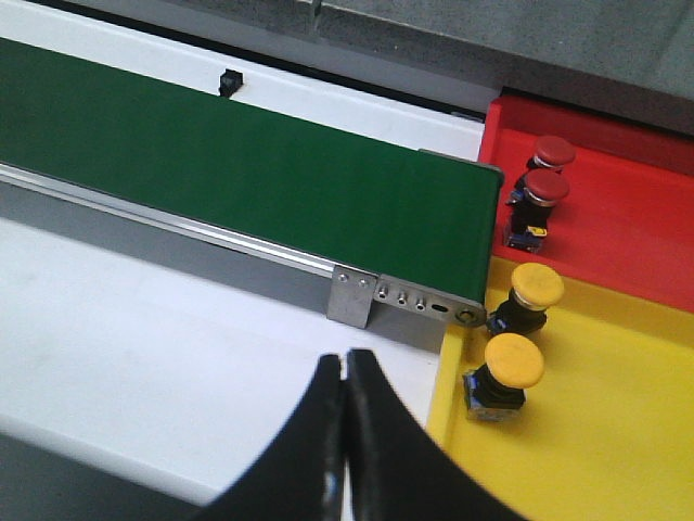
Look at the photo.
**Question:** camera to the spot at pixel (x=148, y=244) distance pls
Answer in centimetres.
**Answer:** Depth: 46.8 cm.

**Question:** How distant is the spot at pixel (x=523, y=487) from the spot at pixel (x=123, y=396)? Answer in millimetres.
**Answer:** About 282 mm.

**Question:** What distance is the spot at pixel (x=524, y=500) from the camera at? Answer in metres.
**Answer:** Its depth is about 0.359 m.

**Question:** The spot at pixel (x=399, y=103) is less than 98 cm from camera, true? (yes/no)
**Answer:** yes

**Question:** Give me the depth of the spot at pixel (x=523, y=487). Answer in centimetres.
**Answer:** I'd say 36.4 cm.

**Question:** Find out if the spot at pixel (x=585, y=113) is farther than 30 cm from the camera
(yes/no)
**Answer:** yes

